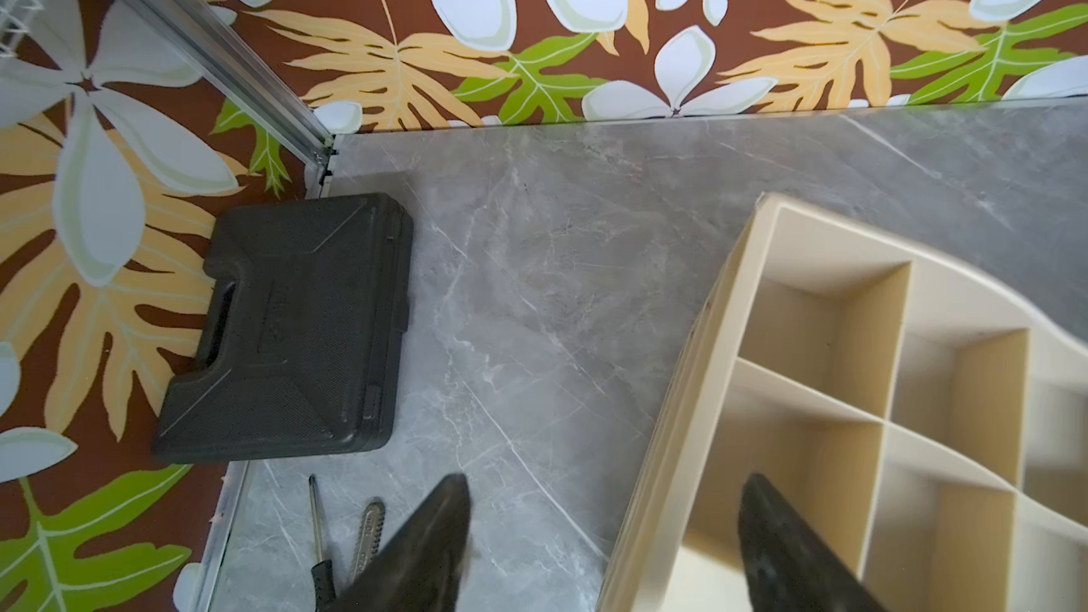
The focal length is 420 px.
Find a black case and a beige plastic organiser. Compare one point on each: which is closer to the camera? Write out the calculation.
Black case: at (291, 388), depth: about 36.6 cm
Beige plastic organiser: at (1051, 488), depth: about 15.8 cm
Compare the depths: 15.8 < 36.6
Closer: beige plastic organiser
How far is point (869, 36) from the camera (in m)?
0.435
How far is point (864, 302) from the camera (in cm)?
17.0
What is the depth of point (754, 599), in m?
0.087
